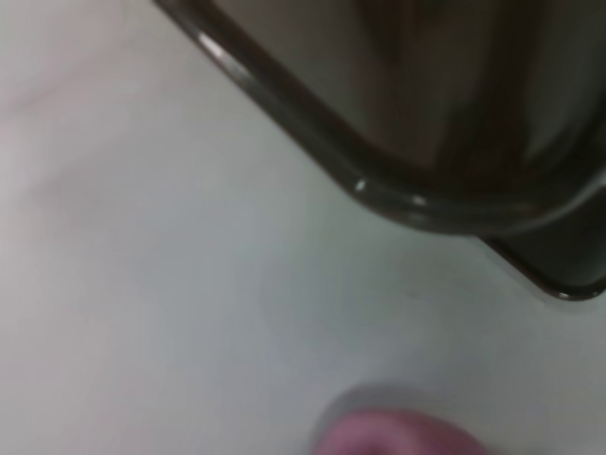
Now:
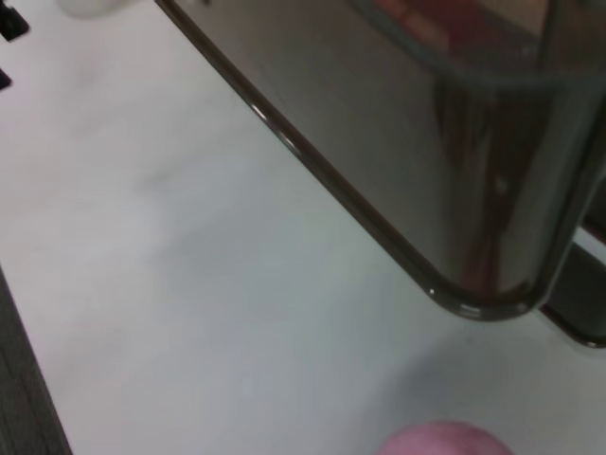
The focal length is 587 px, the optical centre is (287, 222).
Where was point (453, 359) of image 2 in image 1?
[394, 319]
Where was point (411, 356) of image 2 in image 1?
[343, 317]
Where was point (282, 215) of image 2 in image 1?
[185, 144]
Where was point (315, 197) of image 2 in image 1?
[227, 121]
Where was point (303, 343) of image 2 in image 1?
[209, 304]
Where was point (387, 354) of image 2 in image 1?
[314, 314]
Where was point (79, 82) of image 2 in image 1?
out of view
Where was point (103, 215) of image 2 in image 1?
out of view
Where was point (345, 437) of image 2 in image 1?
[259, 420]
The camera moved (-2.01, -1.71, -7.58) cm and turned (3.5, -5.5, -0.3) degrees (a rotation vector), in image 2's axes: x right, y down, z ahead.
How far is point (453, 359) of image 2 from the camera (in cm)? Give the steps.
Same point in image 1: (394, 319)
Lens distortion: small
With the camera's turn undone = (394, 319) rotated by (-3.5, 5.5, 0.3) degrees = (455, 360)
Parallax in x = 455 − 453 = 2 px, too small to triangulate
Estimated depth ≈ 33.1 cm
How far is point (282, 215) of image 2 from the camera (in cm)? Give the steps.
Same point in image 1: (185, 144)
Lens distortion: small
With the camera's turn undone = (185, 144) rotated by (-3.5, 5.5, 0.3) degrees = (243, 181)
Parallax in x = 243 − 282 = -39 px
Pixels from centre = 243 − 287 = -44 px
Depth = (focal length × move right − pixels from centre × move ahead) / parallax = (587 × (-2.01) − (-44) × (-7.58)) / (-39) = (-1179.87 − 333.52) / (-39) = -1513.39 / (-39) = 38.8 cm
